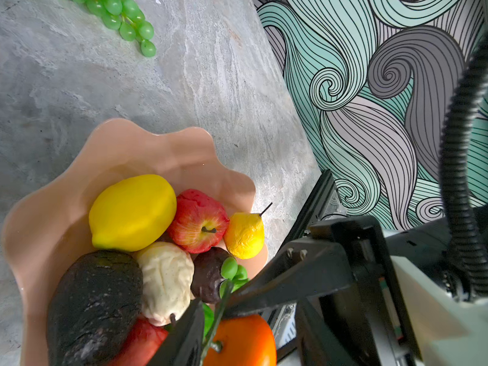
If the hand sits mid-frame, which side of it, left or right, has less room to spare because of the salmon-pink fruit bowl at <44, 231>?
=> left
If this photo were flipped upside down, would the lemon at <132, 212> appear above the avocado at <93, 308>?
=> no
